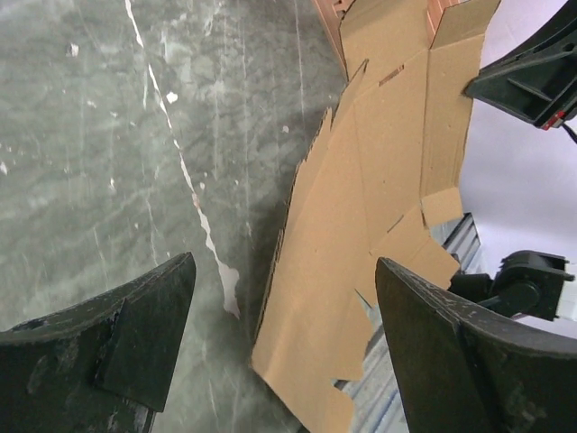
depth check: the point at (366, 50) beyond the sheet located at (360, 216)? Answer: no
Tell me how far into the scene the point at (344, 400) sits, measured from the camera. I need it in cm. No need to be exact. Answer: I'd say 31 centimetres.
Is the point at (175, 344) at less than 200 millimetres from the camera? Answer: yes
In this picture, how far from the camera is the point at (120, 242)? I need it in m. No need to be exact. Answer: It's about 0.19 metres away.
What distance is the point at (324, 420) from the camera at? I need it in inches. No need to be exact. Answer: Somewhere near 11 inches.
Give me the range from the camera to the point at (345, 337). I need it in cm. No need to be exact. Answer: 32 centimetres or so.
